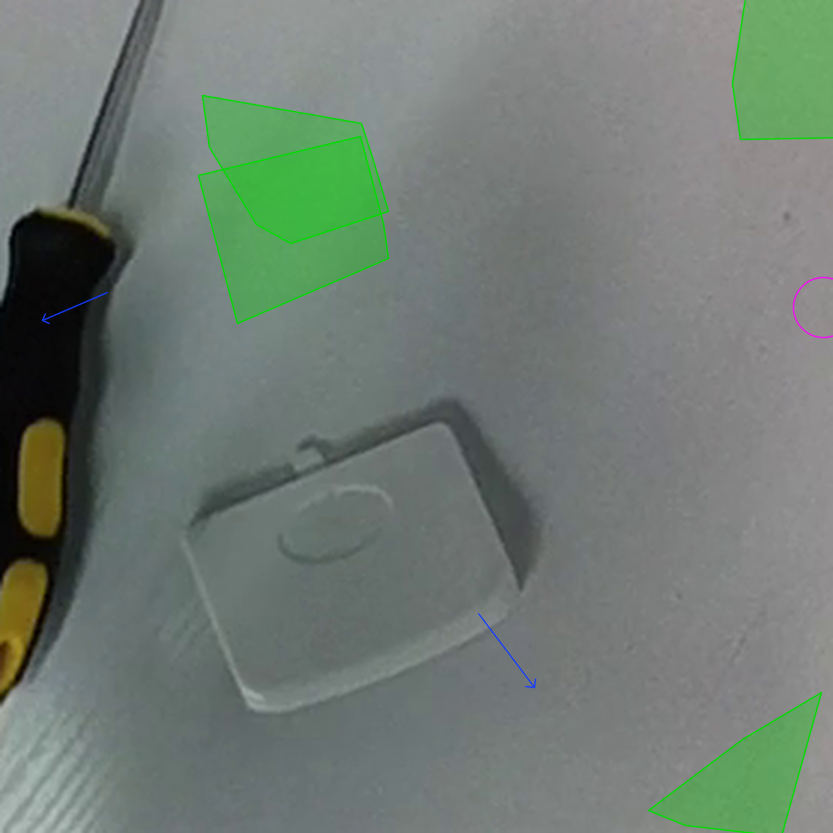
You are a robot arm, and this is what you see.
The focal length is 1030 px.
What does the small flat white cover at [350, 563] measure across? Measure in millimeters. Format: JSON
{"answer_mm": 50}
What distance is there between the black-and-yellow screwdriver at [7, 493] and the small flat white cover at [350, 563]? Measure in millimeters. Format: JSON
{"answer_mm": 57}
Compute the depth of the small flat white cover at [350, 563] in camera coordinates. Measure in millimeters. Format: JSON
{"answer_mm": 168}
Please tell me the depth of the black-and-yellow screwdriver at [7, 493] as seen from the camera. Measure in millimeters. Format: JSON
{"answer_mm": 151}
